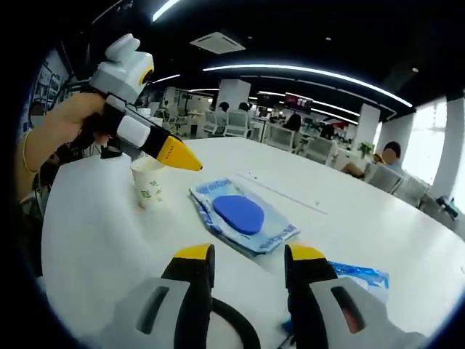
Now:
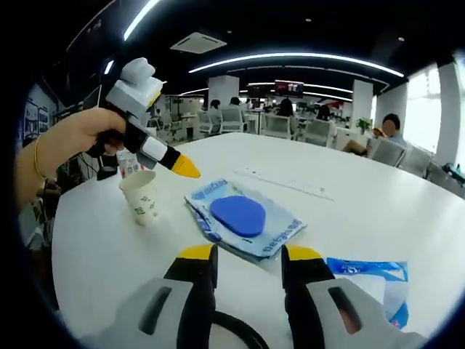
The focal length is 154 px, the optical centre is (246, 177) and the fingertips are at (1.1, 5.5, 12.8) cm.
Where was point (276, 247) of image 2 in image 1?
[272, 246]
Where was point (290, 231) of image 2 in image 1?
[285, 234]
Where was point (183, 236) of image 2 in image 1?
[185, 226]
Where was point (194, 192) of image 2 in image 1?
[199, 186]
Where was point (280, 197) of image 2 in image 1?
[278, 204]
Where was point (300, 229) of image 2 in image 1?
[294, 233]
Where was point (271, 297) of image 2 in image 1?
[263, 290]
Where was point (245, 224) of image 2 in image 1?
[245, 222]
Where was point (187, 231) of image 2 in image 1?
[189, 222]
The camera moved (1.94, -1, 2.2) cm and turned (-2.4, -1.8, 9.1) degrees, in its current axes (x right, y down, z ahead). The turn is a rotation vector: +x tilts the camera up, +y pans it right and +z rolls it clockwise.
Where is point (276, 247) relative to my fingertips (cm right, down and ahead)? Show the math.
Same point in image 1: (272, 246)
Lens distortion: too large to triangulate
Estimated depth ≈ 19.0 cm
Right of the camera ≈ 4.2 cm
Down from the camera ≈ 9.6 cm
From the fingertips = (right, down, depth) - fingertips = (4.2, 9.6, 19.0) - (1.1, 5.5, 12.8) = (3.1, 4.1, 6.2) cm
Would the fingertips close on that exact spot? no
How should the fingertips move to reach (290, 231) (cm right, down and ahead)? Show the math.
Same point in image 1: (285, 234)
Lens distortion: small
With the camera's turn undone = (285, 234) rotated by (2.4, 1.8, -9.1) degrees = (298, 220)
Shift in y = 220 - 231 = -11 px
Pixels from centre = 220 - 177 = 43 px
Depth = (focal length · move down - pixels from centre · move ahead) / shift = (154 · (-1) - 43 · 2.2) / (-11) = (-154 - 94.6) / (-11) = -248.6 / (-11) = 22.6 cm
Right of the camera ≈ 7.0 cm
Down from the camera ≈ 8.6 cm
From the fingertips = (right, down, depth) - fingertips = (7.0, 8.6, 22.6) - (1.1, 5.5, 12.8) = (5.9, 3.1, 9.8) cm
Would the fingertips close on that exact spot? no
